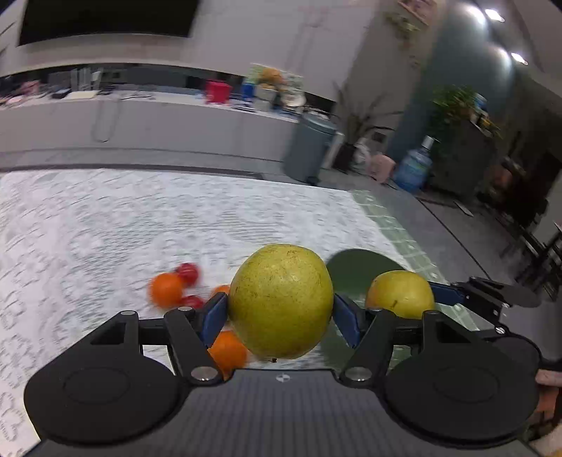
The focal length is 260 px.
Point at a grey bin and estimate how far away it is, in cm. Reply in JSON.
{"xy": [315, 132], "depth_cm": 146.6}
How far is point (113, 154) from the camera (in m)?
1.240
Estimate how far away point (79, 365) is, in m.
0.049
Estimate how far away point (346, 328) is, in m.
0.119
